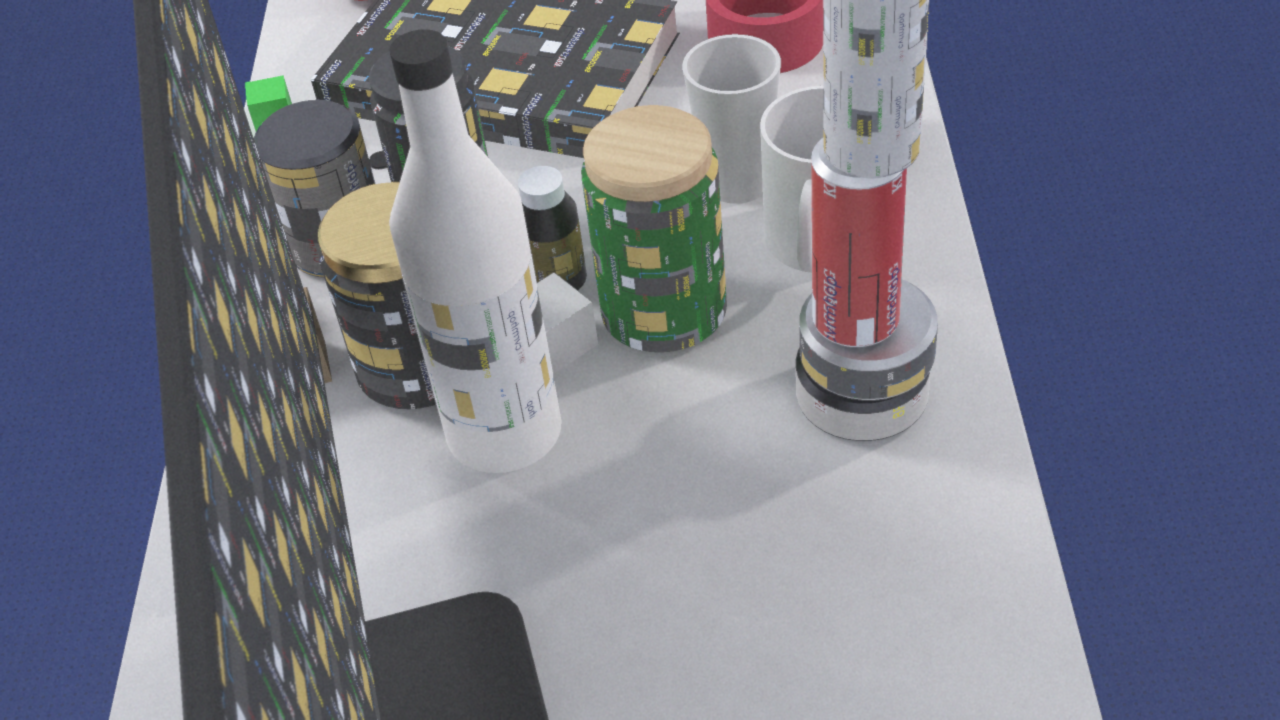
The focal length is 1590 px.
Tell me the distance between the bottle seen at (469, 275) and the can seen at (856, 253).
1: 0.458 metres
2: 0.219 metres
2: 0.219 metres
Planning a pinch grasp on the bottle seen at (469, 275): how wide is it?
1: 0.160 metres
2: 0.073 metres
2: 0.073 metres
